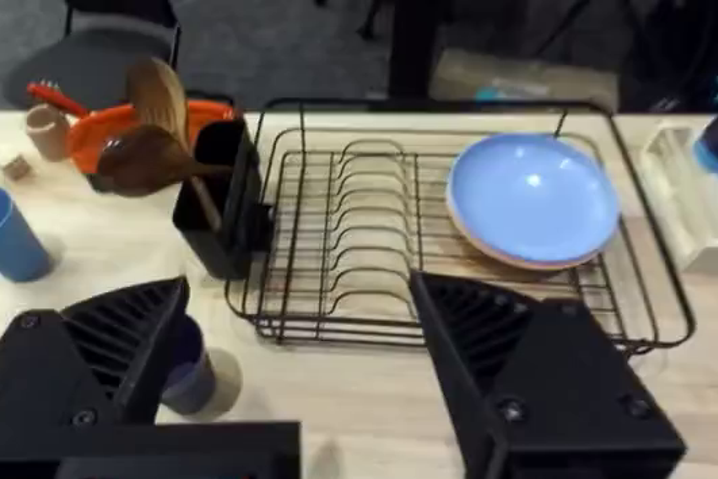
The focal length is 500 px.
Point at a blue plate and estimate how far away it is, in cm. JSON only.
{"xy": [530, 202], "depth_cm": 56.5}
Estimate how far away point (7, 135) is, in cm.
76.1
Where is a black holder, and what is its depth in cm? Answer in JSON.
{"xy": [217, 191], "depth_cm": 54.3}
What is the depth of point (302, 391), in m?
0.496
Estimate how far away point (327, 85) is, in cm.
212.6
